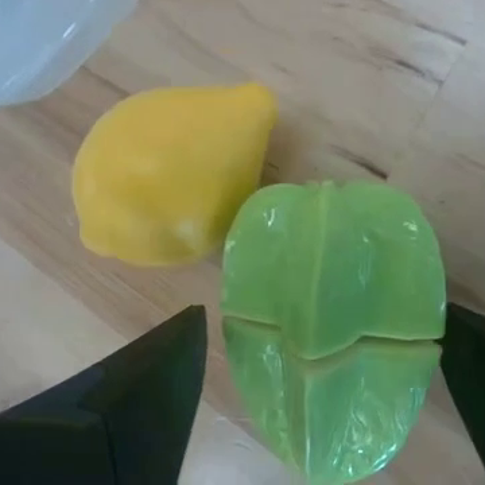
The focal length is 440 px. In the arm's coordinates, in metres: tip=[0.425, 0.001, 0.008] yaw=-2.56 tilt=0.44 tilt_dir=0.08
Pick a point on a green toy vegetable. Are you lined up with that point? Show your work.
Green toy vegetable: at (334, 294)
Spot straight below the gripper: (323, 318)
Gap right in the image ≈ 0.009 m
Gap up in the image ≈ 0.012 m
Image right, in the arm's axes = (cos(yaw), sin(yaw)) = (cos(-2.56), sin(-2.56)) = (-0.836, -0.549)
Image up, in the arm's axes = (-sin(yaw), cos(yaw)) = (0.549, -0.836)
Move = gap right × image right + gap up × image up = 0.009 × (-0.836, -0.549) + 0.012 × (0.549, -0.836) = (-0.001, -0.015) m
New position = tip + move = (0.425, 0.001) + (-0.001, -0.015) = (0.424, -0.014) m
Distance to move = √((-0.001)² + (-0.015)²) = 0.015 m
Lined up (within 0.02 m)? 0.015 < 0.02, so yes
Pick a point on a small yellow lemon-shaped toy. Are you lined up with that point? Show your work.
Small yellow lemon-shaped toy: at (169, 159)
Spot straight below the gripper: (323, 318)
Gap right in the image ≈ -0.030 m
Gap up in the image ≈ 0.039 m
Image right, in the arm's axes = (cos(yaw), sin(yaw)) = (cos(-2.56), sin(-2.56)) = (-0.836, -0.549)
Image up, in the arm's axes = (-sin(yaw), cos(yaw)) = (0.549, -0.836)
Move = gap right × image right + gap up × image up = -0.030 × (-0.836, -0.549) + 0.039 × (0.549, -0.836) = (0.046, -0.016) m
New position = tip + move = (0.425, 0.001) + (0.046, -0.016) = (0.471, -0.015) m
Distance to move = √(0.046² + (-0.016)²) = 0.049 m
Lined up (within 0.02 m)? 0.049 ≥ 0.02, so no
